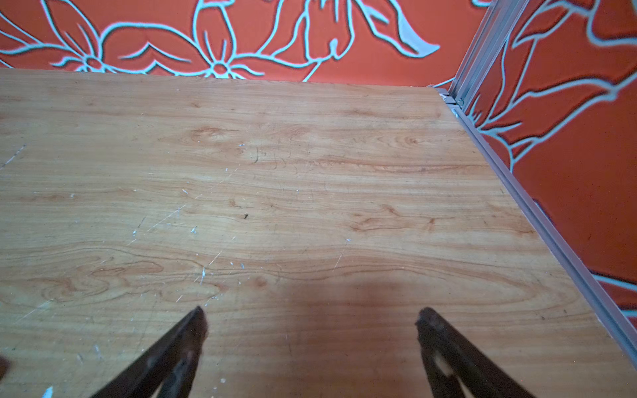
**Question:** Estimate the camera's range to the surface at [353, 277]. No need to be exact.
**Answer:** Its depth is about 183 mm.

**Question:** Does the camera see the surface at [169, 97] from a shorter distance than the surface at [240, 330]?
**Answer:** No.

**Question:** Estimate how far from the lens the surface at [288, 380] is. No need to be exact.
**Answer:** I'd estimate 140 mm.

